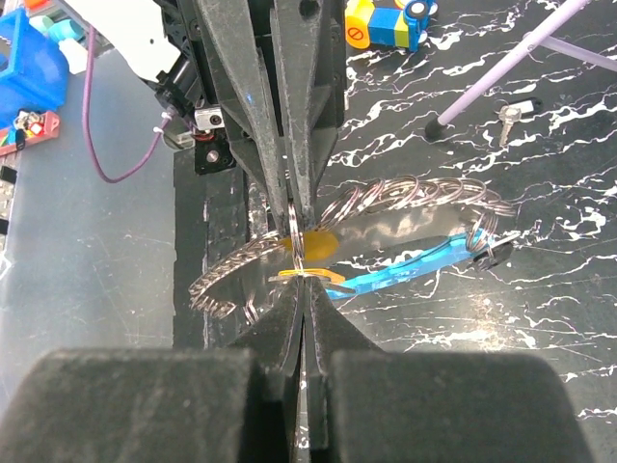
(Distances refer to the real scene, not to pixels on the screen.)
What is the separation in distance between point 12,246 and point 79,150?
21.8cm

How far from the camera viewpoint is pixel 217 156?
1.942 feet

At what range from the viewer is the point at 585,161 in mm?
425

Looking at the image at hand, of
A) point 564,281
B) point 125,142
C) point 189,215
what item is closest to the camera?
point 564,281

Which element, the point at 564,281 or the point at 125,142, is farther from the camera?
the point at 125,142

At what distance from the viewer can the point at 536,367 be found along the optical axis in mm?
33

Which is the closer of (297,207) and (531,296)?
(297,207)

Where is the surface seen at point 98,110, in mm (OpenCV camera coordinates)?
(-408, -242, 727)

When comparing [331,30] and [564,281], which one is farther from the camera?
[564,281]

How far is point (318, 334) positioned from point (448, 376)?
0.190 ft

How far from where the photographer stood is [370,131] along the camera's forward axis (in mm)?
523

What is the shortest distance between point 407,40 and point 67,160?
0.640m

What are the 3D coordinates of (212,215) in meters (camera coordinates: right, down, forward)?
(-0.145, -0.030, 0.571)

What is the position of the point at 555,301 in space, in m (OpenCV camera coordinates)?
(0.262, 0.070, 0.397)

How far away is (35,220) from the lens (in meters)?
0.699

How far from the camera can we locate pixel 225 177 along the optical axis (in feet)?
1.916

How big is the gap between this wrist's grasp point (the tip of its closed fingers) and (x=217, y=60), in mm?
104

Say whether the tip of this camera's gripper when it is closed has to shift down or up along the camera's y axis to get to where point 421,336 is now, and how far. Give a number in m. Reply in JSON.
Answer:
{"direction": "down", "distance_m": 0.095}

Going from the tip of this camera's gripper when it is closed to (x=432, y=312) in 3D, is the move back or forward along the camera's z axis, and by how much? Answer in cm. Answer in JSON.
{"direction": "forward", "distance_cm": 28.5}

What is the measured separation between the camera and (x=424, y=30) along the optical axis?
0.535m

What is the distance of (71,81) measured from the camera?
0.781 m

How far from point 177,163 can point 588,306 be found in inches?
23.17

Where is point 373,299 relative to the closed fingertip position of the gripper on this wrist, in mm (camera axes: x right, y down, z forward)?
(80, 58, 310)

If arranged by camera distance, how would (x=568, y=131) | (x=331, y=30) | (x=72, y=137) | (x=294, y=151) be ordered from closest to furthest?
(x=294, y=151) → (x=331, y=30) → (x=568, y=131) → (x=72, y=137)

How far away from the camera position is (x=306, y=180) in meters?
0.138

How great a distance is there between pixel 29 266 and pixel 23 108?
327mm

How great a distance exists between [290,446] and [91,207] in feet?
2.317
